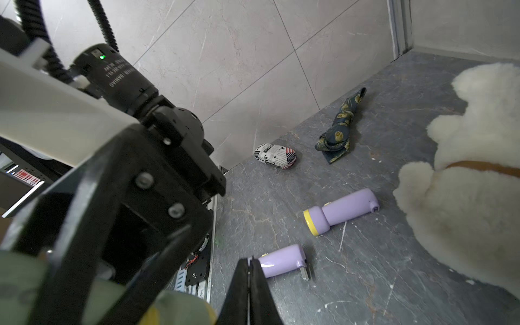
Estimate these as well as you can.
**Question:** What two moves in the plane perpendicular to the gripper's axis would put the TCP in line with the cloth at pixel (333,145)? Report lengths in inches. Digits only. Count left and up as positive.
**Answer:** [-7.6, -2.7]

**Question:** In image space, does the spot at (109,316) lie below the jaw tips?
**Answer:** yes

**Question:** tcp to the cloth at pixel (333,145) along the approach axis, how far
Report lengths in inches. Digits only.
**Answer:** 13.5

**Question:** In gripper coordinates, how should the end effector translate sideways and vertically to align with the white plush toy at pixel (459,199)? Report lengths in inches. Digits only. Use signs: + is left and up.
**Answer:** [-8.2, -1.0]

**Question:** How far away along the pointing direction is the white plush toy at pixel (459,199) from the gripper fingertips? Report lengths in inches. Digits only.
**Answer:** 3.4

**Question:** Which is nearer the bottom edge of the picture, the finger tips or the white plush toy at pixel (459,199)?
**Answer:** the finger tips

